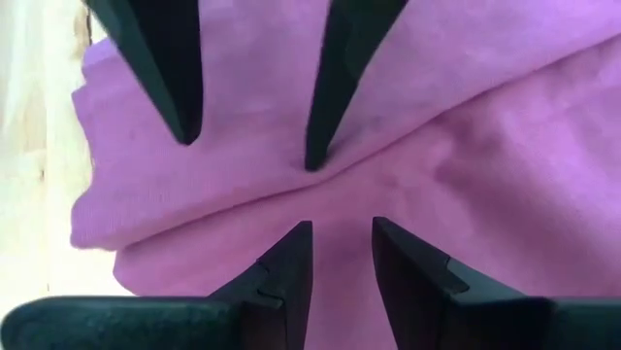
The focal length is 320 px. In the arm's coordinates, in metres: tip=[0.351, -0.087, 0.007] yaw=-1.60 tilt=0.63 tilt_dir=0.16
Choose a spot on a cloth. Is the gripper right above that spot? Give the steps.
Cloth: at (339, 228)
Where the gripper would land: (344, 236)
Error right in the image ≈ -0.002 m
Error up in the image ≈ 0.003 m
Image right, in the arm's axes = (cos(yaw), sin(yaw)) = (cos(-1.60), sin(-1.60)) = (-0.029, -1.000)
Image up, in the arm's axes = (-sin(yaw), cos(yaw)) = (1.000, -0.029)
Move = error right × image right + error up × image up = -0.002 × (-0.029, -1.000) + 0.003 × (1.000, -0.029) = (0.003, 0.002) m
Target = tip + move = (0.351, -0.087) + (0.003, 0.002) = (0.354, -0.085) m
Length of the move = √(0.003² + 0.002²) = 0.004 m
Lined up (within 0.02 m)? 0.004 < 0.02, so yes
